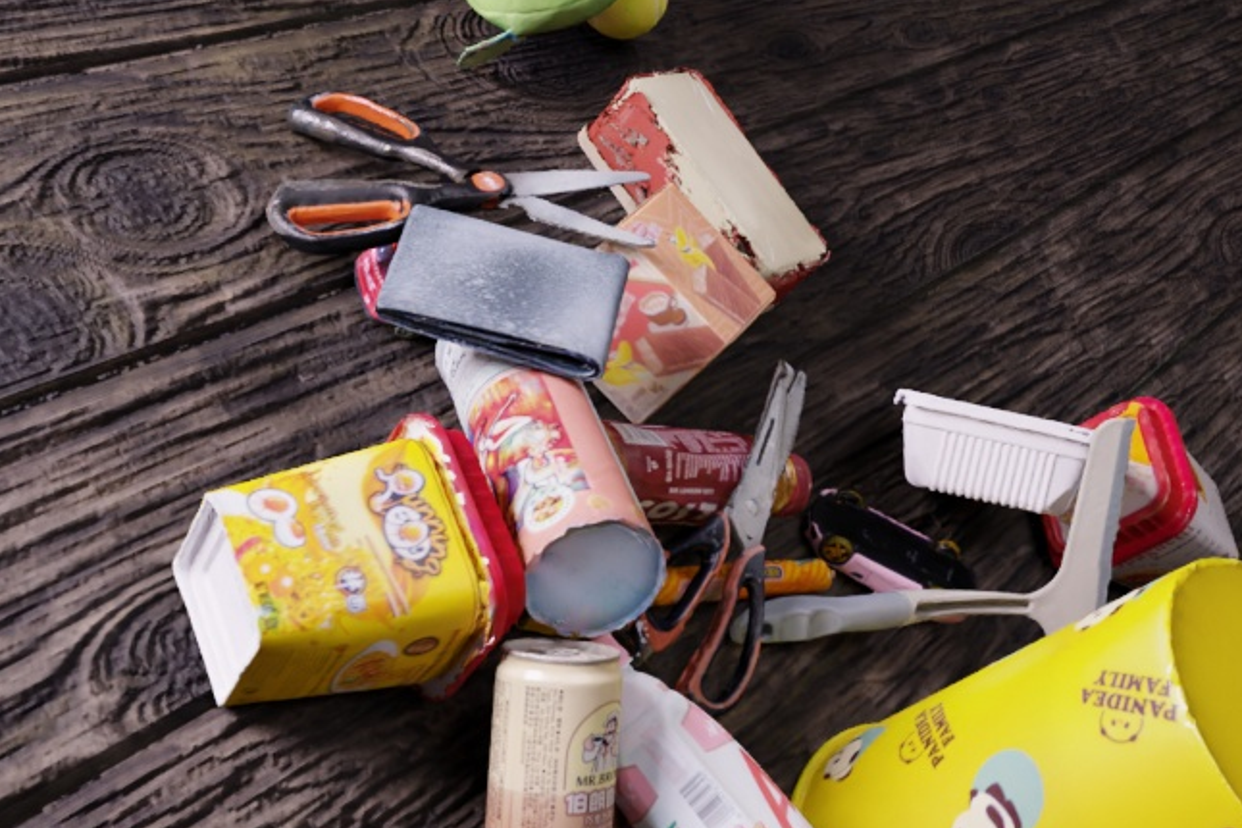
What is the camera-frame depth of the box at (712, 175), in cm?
117.4
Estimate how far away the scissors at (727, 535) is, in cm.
98.3
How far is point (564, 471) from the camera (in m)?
0.855
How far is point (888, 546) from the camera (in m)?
1.098
